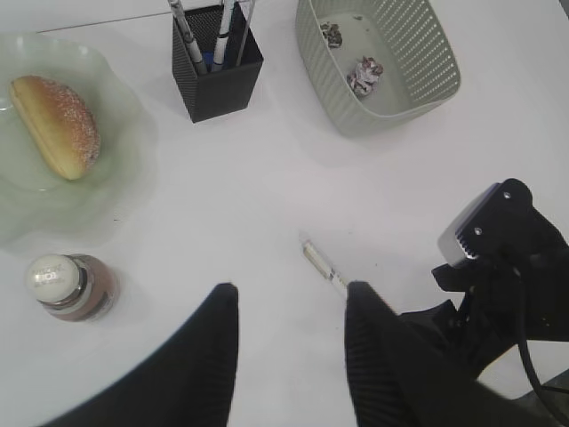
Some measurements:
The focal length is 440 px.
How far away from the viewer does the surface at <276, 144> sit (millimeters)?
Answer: 546 millimeters
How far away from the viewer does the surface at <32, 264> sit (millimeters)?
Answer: 300 millimeters
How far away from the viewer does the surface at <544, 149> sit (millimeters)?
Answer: 647 millimeters
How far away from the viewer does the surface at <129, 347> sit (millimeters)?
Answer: 448 millimeters
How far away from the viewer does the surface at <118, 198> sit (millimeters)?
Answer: 482 millimeters
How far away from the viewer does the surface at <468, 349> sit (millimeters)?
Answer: 315 millimeters
